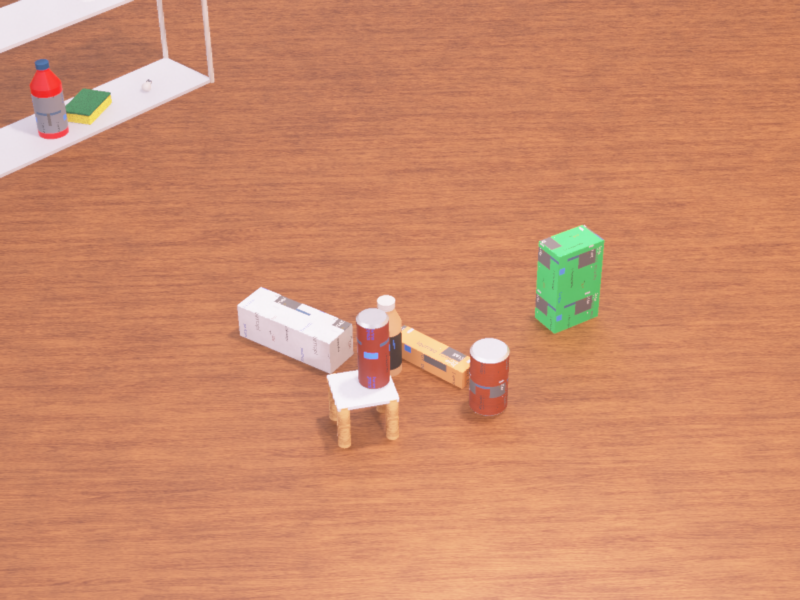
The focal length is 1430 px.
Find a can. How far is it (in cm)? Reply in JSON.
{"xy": [488, 377], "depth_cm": 238.3}
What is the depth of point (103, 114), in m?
3.308
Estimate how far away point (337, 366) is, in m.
2.545
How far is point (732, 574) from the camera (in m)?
2.137
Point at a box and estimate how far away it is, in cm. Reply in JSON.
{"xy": [568, 278], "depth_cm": 256.4}
